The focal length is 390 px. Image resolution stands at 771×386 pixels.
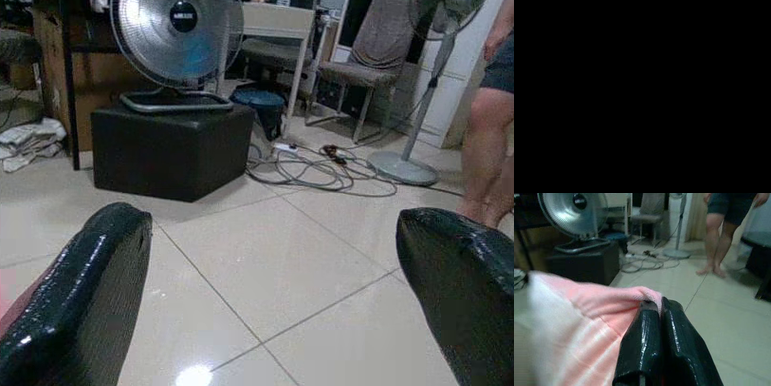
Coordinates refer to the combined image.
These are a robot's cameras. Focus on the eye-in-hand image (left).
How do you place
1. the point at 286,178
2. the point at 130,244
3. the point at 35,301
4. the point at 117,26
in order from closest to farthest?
1. the point at 35,301
2. the point at 130,244
3. the point at 117,26
4. the point at 286,178

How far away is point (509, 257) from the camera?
69 millimetres

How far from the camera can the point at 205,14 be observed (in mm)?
1252

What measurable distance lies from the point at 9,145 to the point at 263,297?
1127 mm

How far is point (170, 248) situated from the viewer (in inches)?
44.07

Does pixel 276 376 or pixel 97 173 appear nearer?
pixel 276 376

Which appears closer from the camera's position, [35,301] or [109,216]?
[35,301]

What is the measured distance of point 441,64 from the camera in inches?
66.74

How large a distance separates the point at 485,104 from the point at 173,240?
108.0cm

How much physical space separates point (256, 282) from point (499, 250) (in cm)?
101.2

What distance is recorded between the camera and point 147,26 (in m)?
1.21

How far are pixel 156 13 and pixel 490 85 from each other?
1091mm

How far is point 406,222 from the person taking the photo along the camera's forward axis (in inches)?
3.92

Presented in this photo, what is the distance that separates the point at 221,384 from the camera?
2.611ft

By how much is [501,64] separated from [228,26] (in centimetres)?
86.5

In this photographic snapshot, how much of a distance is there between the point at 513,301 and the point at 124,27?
4.319ft

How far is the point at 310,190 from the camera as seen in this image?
1577 mm

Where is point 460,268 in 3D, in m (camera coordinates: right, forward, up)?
(0.039, 0.077, -0.015)

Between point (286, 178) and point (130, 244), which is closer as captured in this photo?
point (130, 244)

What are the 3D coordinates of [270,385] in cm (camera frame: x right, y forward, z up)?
(2.8, 81.2, -40.1)

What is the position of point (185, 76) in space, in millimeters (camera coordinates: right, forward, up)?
(-241, 1286, 388)

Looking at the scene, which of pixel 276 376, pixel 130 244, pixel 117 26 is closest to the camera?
pixel 130 244

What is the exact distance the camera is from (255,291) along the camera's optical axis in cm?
102.7
